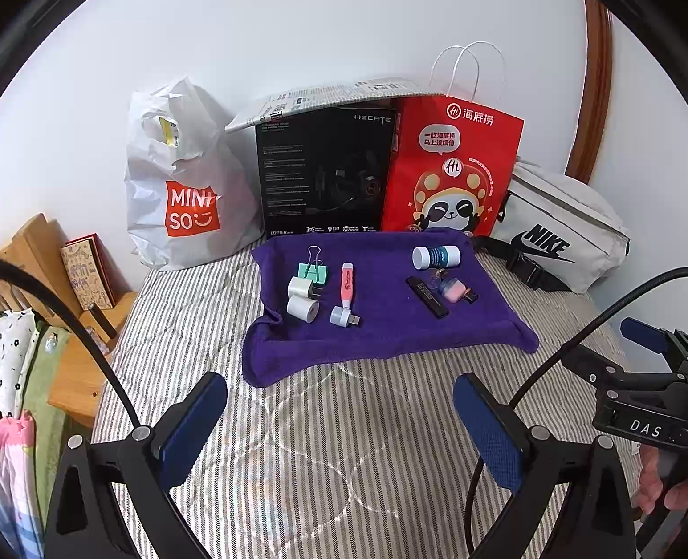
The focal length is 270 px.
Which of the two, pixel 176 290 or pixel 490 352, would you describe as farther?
pixel 176 290

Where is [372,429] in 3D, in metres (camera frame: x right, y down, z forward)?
(0.030, 0.154, 0.250)

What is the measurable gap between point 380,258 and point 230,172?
272 mm

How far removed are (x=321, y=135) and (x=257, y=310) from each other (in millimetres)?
272

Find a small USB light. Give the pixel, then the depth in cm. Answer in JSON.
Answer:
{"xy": [342, 317], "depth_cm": 32.9}

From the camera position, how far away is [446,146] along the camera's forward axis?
0.382 meters

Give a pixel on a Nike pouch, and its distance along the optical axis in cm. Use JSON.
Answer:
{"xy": [563, 228], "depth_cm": 39.0}

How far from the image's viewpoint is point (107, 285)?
53.9 centimetres

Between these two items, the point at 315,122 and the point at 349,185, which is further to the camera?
the point at 349,185

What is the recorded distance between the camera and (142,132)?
0.742ft

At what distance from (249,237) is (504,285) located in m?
0.461

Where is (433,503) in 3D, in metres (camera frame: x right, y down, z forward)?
(0.088, 0.213, 0.186)

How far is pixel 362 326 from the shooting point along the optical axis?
1.133ft

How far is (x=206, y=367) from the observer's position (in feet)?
0.956

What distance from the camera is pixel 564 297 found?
415 mm

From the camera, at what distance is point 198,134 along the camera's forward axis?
0.894 feet

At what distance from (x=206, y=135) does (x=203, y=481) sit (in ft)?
1.316

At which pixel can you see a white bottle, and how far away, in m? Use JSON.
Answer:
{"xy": [436, 257], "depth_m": 0.414}

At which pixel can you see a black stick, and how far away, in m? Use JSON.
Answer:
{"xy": [427, 297], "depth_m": 0.374}

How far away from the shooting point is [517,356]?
1.036 feet

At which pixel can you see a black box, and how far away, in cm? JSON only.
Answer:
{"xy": [322, 174], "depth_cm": 41.1}

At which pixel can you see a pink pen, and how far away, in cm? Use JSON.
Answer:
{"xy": [348, 283], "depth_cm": 38.2}

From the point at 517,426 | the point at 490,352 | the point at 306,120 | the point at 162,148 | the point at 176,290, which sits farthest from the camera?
the point at 176,290
